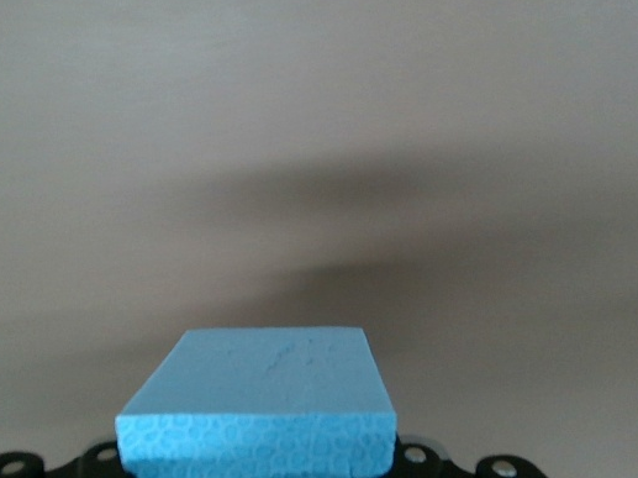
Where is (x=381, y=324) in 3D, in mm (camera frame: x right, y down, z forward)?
(40, 55, 312)

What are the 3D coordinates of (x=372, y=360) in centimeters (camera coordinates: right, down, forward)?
(1.4, 3.3, 13.2)

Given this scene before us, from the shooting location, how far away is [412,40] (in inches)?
10.19

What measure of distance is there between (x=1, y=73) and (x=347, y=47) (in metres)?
0.186

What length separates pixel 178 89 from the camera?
0.258 meters

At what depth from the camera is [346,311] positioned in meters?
0.307

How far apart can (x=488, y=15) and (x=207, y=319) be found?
240 mm

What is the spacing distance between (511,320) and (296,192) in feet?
0.543

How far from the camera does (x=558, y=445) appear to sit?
13.86 inches

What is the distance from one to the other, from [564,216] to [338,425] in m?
0.250

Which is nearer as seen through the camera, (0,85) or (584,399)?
(0,85)

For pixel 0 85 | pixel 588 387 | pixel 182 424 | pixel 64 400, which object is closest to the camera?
pixel 182 424

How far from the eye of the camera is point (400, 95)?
0.268 metres

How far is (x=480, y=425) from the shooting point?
0.343 metres

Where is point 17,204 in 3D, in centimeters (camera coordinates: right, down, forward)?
(-17.4, -2.0, 26.8)

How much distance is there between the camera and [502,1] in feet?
0.840

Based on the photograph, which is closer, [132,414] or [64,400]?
[132,414]

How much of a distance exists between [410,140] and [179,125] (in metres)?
0.131

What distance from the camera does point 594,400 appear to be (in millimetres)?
343

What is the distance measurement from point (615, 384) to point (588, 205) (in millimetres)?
136

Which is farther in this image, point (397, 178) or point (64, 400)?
point (64, 400)

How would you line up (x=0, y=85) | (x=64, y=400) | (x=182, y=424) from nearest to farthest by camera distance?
(x=182, y=424) → (x=0, y=85) → (x=64, y=400)

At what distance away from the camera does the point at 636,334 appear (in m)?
0.330
